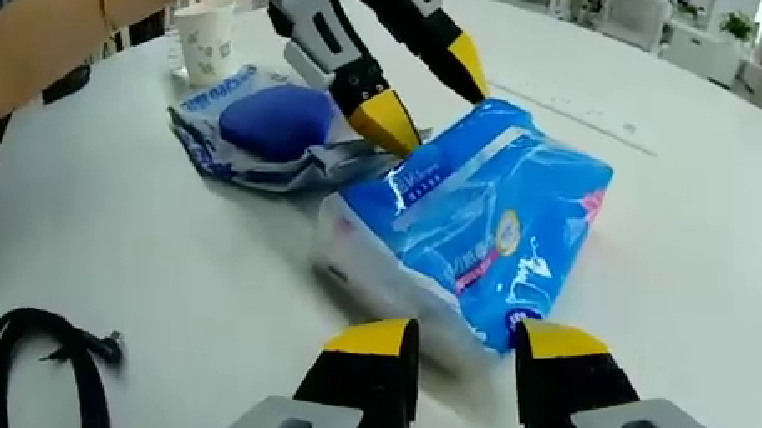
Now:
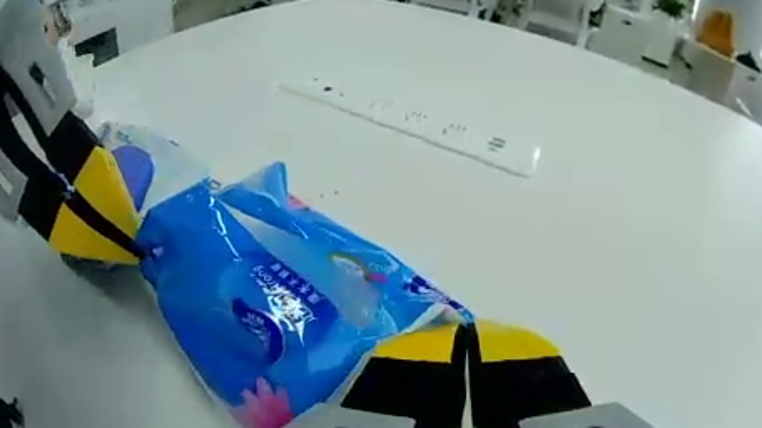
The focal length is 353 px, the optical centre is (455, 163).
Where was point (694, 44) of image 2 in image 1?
[758, 68]
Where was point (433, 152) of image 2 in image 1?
[579, 127]
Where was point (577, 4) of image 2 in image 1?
[650, 18]
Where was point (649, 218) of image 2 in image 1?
[743, 199]
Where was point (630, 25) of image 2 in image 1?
[699, 45]
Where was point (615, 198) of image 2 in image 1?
[718, 181]
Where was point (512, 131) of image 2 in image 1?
[633, 120]
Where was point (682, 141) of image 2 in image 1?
[759, 148]
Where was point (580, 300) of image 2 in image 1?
[709, 246]
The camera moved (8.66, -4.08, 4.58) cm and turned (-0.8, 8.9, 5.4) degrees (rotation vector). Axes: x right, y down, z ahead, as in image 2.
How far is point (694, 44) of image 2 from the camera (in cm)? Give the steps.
Same point in image 1: (758, 68)
Lens distortion: too large to triangulate
Depth ≈ 234.0 cm
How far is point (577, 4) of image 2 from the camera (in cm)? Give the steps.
Same point in image 1: (650, 18)
Lens distortion: too large to triangulate
Depth ≈ 223.5 cm
